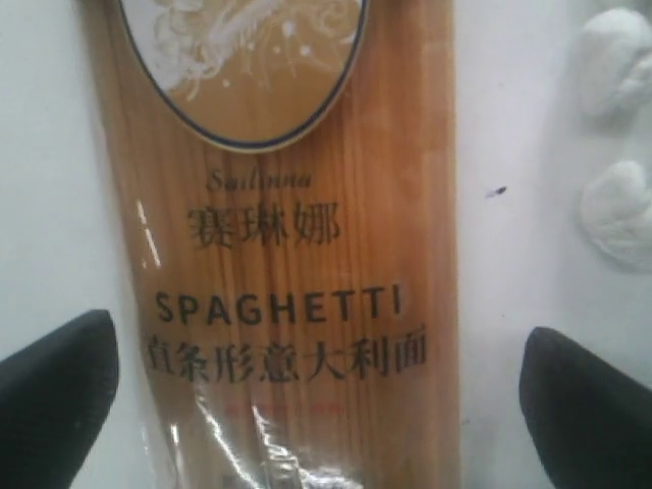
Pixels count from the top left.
- depth at the surface at (221, 306): 0.117 m
- spaghetti pack in frame: Yes
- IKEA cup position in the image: Not found
